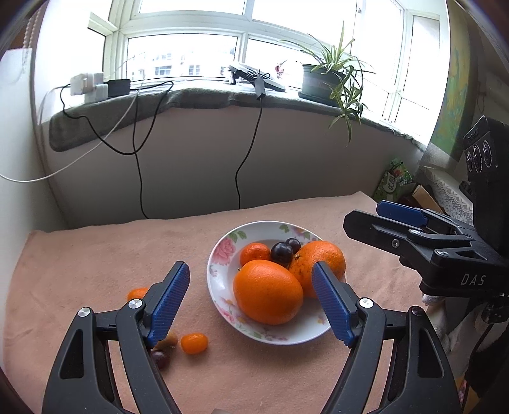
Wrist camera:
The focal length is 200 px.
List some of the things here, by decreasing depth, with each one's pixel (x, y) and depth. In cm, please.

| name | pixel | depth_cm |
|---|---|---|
| green plastic package | [391, 188] | 70.8 |
| potted spider plant | [337, 79] | 41.3 |
| black power adapter | [116, 88] | 29.3 |
| dark purple grape | [296, 245] | 26.3 |
| large orange fruit | [253, 251] | 23.8 |
| dark purple grape | [282, 253] | 23.2 |
| large orange fruit | [301, 267] | 20.7 |
| white floral plate | [311, 321] | 18.9 |
| large orange fruit | [267, 293] | 16.9 |
| brown nut | [171, 340] | 15.6 |
| dark purple grape | [160, 358] | 13.9 |

